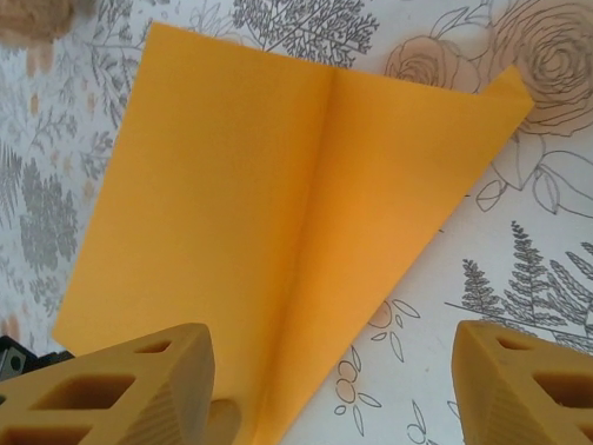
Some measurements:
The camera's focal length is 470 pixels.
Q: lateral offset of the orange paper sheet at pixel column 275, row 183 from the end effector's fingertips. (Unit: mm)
19 mm left
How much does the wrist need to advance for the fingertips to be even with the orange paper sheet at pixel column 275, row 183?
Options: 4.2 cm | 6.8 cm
6.8 cm
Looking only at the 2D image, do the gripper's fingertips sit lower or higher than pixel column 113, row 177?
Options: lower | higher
lower
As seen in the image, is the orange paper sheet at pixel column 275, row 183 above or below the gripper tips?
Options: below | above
above
